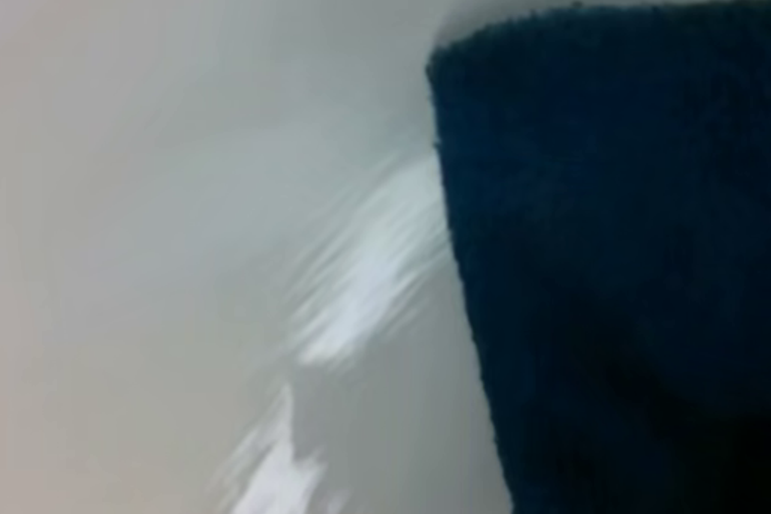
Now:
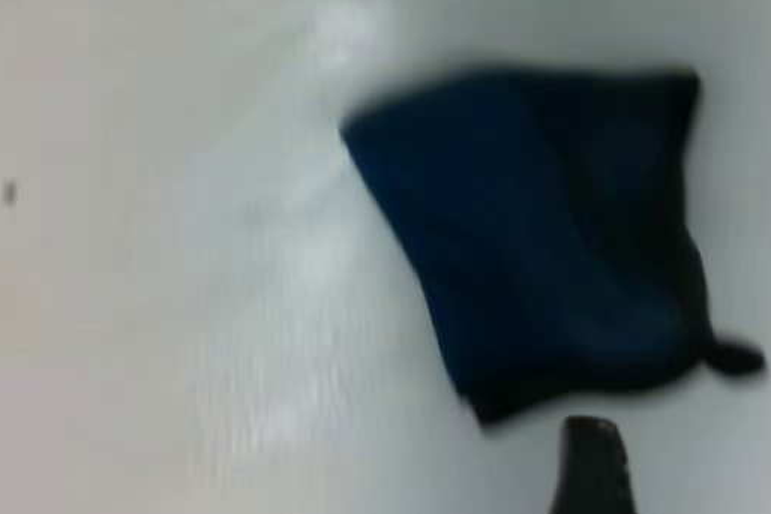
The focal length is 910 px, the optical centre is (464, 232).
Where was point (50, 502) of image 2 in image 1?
out of view
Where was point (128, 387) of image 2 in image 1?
out of view
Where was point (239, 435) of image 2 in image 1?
out of view
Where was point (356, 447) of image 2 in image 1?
out of view
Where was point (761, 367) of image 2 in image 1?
out of view
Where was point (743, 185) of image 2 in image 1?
out of view
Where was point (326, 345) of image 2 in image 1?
out of view
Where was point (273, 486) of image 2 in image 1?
out of view
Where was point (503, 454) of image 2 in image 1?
out of view
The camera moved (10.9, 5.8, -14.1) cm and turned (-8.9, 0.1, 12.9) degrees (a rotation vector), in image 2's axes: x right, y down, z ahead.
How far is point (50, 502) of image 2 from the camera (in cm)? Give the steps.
Same point in image 1: out of view, so can't triangulate
Depth by eye ≈ 30.4 cm
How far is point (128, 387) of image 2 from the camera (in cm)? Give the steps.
Same point in image 1: out of view, so can't triangulate
Depth by eye ≈ 29.4 cm
